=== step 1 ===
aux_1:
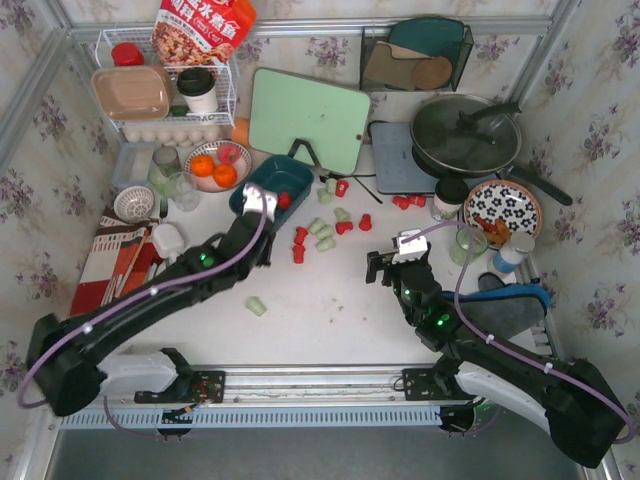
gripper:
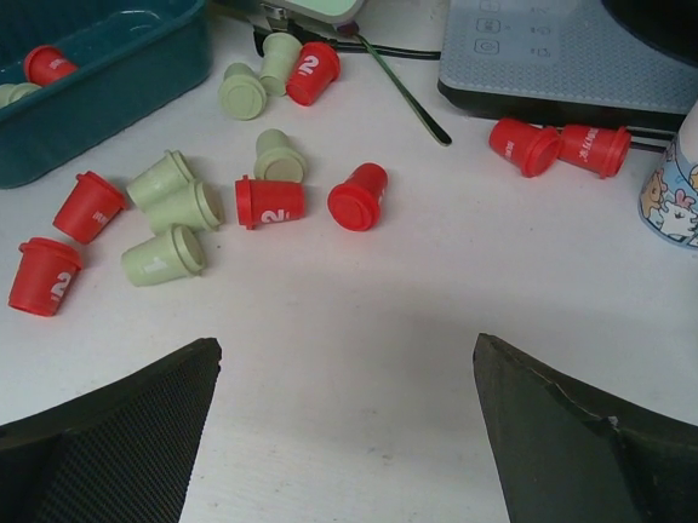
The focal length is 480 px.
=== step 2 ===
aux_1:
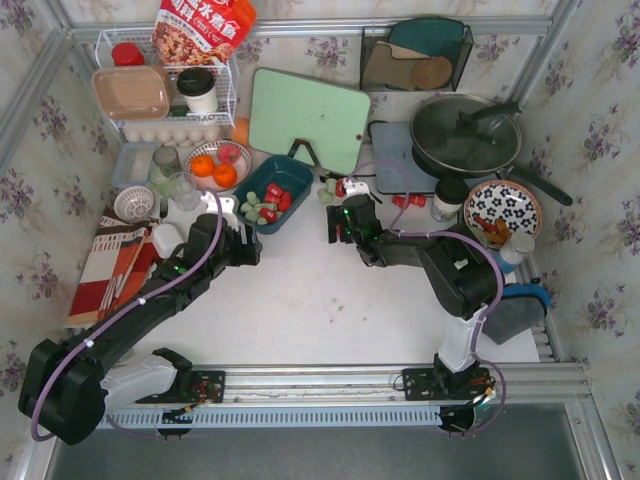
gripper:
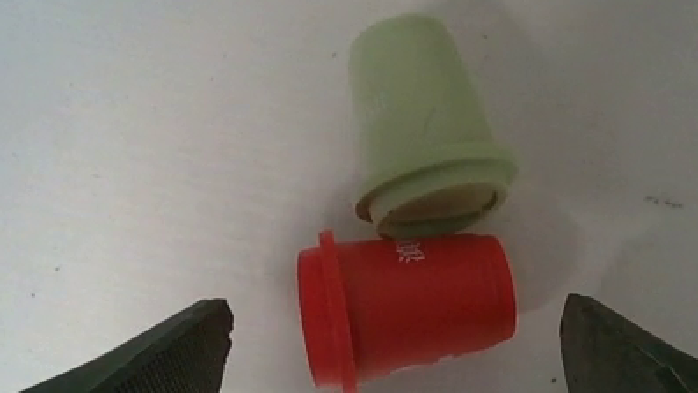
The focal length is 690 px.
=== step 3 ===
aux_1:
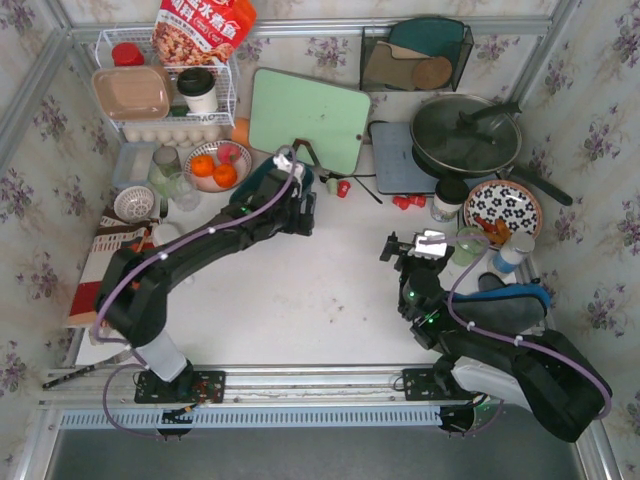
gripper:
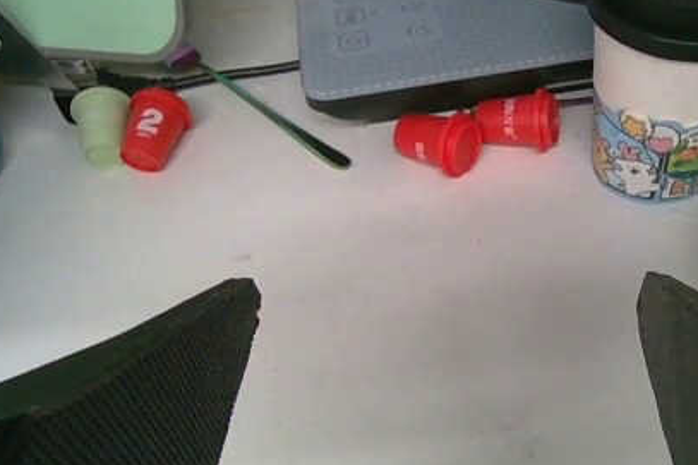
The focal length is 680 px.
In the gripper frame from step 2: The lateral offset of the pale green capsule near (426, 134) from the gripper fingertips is 0.012 m to the right.
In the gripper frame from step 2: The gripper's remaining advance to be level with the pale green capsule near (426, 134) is 0.023 m.
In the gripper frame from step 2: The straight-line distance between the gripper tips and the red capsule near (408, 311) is 0.012 m.
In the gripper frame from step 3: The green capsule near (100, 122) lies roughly 0.326 m from the fingertips.
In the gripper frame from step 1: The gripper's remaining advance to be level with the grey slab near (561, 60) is 0.260 m.
